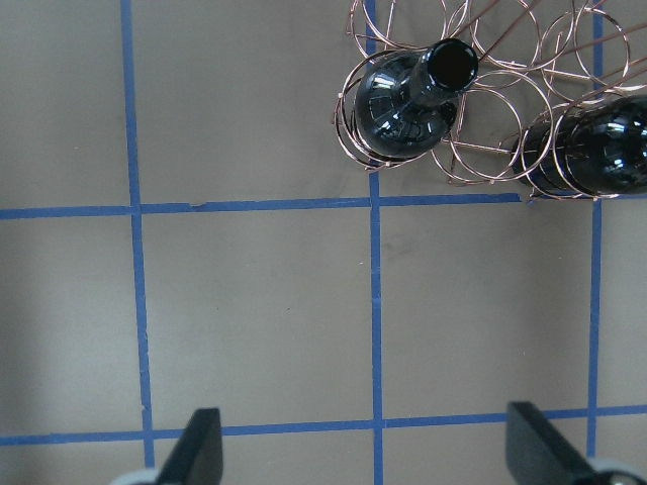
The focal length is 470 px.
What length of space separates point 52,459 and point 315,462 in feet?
0.917

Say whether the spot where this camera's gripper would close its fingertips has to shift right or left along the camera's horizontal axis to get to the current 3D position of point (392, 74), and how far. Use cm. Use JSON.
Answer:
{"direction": "right", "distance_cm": 3.0}

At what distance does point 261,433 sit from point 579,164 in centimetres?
40.1

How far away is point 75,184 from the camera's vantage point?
0.469 m

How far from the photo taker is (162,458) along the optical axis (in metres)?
0.496

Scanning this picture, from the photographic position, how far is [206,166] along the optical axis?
1.553 ft

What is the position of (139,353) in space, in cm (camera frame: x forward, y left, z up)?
(48.6, 19.8, -11.9)

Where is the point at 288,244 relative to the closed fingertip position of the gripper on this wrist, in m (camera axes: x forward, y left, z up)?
(0.324, 0.053, 0.055)

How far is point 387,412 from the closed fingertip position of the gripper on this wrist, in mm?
370

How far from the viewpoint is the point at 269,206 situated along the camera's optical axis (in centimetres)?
48.0

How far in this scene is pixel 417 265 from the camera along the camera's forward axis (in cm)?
49.1

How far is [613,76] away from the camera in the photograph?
1.596 ft

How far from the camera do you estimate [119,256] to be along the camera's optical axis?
477 mm

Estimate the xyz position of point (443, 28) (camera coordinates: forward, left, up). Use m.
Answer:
(0.474, -0.116, 0.214)

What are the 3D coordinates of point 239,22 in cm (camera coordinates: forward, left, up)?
(46.3, 9.0, 21.5)

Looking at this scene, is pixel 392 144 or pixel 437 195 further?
pixel 437 195

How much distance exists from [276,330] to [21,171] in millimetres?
302

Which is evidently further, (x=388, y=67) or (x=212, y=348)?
(x=212, y=348)

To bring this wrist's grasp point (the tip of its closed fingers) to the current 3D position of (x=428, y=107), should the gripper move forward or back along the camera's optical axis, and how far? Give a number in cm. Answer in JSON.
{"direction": "forward", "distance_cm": 11.9}

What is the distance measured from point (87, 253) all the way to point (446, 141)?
38.4 cm

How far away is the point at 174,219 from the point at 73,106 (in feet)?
0.487

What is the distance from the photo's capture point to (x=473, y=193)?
1.600 ft

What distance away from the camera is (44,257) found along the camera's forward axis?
0.474 meters

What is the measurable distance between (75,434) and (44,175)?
27.2 centimetres
